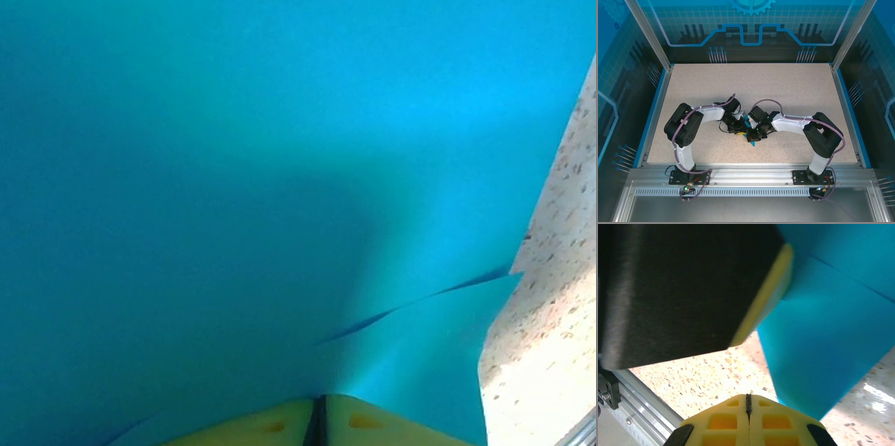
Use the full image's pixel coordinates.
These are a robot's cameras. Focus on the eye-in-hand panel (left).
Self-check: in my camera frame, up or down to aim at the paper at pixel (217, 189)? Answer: Up.
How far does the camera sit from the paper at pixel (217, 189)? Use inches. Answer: 2.2in.
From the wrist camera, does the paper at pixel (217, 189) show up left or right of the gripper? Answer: Left.
